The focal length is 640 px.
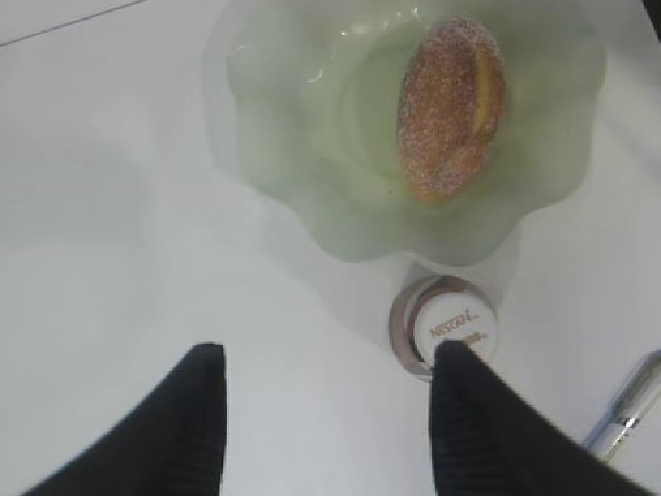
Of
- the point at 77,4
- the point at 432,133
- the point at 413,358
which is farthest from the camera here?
the point at 77,4

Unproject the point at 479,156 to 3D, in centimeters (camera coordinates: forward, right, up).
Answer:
(37.3, 8.6, 5.3)

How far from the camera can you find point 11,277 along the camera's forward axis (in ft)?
1.451

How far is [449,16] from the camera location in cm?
41.7

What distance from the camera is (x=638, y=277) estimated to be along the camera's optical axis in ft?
1.320

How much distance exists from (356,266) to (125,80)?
0.211 metres

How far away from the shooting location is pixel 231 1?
447mm

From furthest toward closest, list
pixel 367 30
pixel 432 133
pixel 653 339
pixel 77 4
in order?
pixel 77 4 → pixel 367 30 → pixel 653 339 → pixel 432 133

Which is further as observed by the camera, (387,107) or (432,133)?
(387,107)

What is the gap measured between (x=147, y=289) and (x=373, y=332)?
0.154 metres

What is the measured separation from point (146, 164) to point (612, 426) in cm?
33.9

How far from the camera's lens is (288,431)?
41.3 cm

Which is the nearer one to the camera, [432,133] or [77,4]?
[432,133]

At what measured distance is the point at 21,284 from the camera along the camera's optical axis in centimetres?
44.1

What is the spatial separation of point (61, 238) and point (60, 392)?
0.339ft

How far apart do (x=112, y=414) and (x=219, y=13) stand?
0.931 ft

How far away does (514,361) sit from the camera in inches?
15.93

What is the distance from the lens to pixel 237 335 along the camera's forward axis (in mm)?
422

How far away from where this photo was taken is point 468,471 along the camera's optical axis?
0.098m

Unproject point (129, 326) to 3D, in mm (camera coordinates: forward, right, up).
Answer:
(430, -135, -52)

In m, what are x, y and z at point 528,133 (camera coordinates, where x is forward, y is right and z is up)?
(0.396, 0.122, 0.071)

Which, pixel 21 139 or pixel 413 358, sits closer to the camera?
pixel 413 358

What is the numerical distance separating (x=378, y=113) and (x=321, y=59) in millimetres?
53
